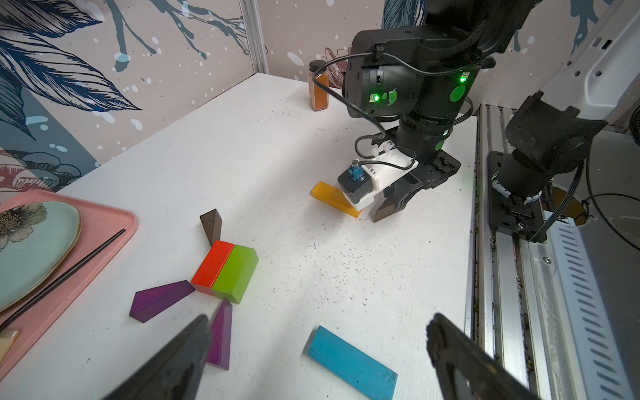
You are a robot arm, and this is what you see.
**I'm trying to tell which is farther from the camera, point (98, 217) or point (164, 306).**
Point (98, 217)

**What is the distance between the camera and point (392, 291), in cm?**
About 29.3 cm

**Give the depth of point (574, 156) relative to the camera. [cm]**
About 28.2 cm

**I wonder if point (584, 120) is further away from the camera than point (535, 267).**
No

**Need depth of point (302, 198) from the camera. [cm]**
About 40.3 cm

**Please determine how far apart point (302, 198) and point (584, 120) are. [cm]**
About 37.9 cm

